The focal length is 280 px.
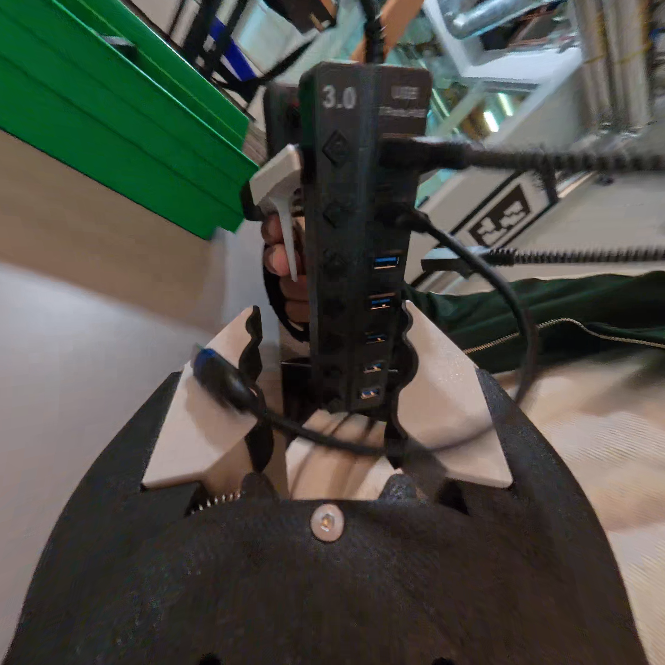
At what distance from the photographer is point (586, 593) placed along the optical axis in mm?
45

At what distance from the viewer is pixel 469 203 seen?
2776mm

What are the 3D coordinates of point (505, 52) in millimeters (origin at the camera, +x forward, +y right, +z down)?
(2967, 1843, -2978)

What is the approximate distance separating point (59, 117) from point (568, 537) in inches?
14.14

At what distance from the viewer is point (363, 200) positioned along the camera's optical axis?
0.11 m

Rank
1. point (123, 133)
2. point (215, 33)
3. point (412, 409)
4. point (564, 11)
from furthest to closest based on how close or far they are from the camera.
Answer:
point (564, 11) > point (215, 33) > point (123, 133) > point (412, 409)

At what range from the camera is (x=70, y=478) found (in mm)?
120

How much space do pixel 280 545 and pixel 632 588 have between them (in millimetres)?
230

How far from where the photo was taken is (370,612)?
0.133ft

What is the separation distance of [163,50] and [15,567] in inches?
18.94

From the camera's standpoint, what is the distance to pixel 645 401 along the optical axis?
0.21 metres

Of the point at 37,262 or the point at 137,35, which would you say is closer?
the point at 37,262

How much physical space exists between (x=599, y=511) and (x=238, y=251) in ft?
1.32

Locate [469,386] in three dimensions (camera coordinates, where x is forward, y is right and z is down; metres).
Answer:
(0.084, 0.042, 0.016)

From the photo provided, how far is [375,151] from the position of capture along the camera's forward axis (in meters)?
0.10

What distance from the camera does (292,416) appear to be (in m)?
0.32

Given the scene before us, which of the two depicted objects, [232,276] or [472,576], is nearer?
[472,576]
